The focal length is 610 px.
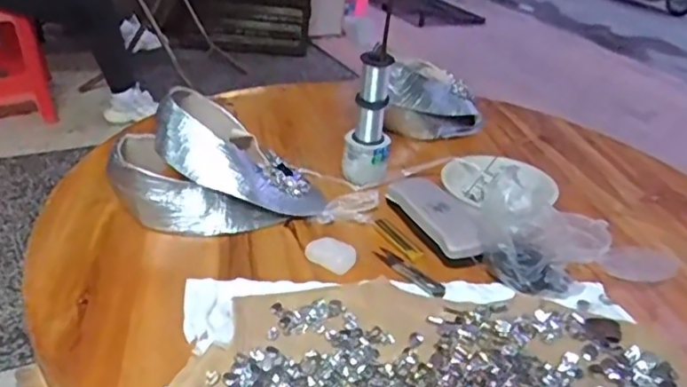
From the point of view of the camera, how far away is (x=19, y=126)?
2.10 meters

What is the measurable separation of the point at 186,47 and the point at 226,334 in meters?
2.49

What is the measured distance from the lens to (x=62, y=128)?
2138 mm

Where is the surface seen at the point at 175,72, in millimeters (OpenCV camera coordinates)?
(-663, -478, 2411)

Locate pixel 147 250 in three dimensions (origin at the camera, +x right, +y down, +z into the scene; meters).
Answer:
(-0.212, 0.062, 0.661)

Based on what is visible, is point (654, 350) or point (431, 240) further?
point (431, 240)

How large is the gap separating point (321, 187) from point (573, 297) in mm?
341

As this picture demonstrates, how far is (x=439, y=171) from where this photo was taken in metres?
0.84

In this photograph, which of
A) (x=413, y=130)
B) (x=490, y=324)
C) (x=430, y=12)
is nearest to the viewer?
(x=490, y=324)

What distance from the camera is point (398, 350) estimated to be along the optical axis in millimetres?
557

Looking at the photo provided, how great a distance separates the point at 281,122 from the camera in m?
0.98

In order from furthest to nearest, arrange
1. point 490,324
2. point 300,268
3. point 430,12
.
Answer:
point 430,12 → point 300,268 → point 490,324

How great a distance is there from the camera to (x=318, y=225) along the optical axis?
2.406 feet

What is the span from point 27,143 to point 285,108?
142.2cm

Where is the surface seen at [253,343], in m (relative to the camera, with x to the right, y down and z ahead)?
(-0.080, 0.133, 0.541)

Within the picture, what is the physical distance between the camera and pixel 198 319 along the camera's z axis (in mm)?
568

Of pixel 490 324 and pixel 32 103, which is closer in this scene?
pixel 490 324

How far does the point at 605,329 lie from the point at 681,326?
0.10m

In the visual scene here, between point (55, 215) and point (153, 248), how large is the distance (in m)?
0.12

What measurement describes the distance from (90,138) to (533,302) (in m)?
1.85

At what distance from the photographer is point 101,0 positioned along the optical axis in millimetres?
2185

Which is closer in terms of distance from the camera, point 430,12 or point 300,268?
point 300,268

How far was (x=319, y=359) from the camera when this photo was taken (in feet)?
1.76
